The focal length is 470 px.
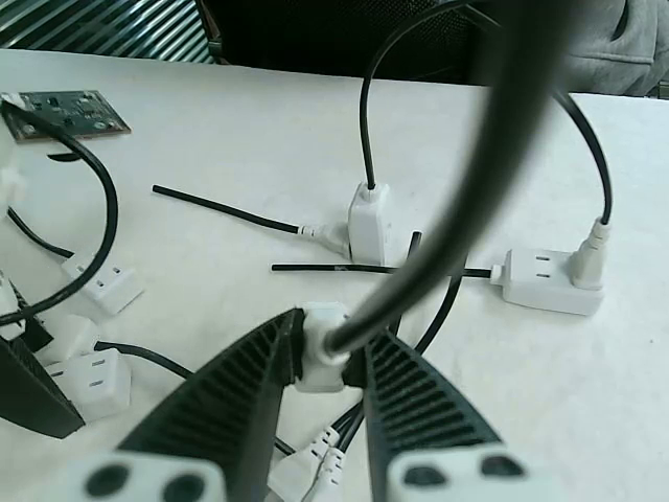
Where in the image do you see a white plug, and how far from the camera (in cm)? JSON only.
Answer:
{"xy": [316, 366], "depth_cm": 12.5}

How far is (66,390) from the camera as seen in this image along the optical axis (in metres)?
0.243

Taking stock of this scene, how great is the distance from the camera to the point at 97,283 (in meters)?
0.285

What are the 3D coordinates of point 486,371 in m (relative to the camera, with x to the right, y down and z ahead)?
(0.081, 0.064, 0.243)

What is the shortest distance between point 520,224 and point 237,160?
21.6 centimetres

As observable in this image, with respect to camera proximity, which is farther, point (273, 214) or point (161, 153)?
point (161, 153)

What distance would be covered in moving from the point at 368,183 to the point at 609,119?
0.727 feet

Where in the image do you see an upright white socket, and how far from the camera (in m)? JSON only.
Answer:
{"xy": [368, 224], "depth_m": 0.261}

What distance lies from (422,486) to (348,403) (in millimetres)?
175

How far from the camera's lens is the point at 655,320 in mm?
250

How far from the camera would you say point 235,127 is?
0.410 meters

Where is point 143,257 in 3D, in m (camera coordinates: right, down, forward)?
(-0.127, 0.009, 0.327)

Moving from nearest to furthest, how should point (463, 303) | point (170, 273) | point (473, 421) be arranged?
point (473, 421), point (463, 303), point (170, 273)

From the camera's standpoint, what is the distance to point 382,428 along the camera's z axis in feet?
0.288

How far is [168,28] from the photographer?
843 mm

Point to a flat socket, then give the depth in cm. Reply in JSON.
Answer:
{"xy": [544, 280], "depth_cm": 25.6}

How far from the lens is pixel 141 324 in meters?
0.289

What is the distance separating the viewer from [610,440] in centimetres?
21.5

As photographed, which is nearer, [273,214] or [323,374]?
[323,374]

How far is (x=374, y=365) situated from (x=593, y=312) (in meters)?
0.197
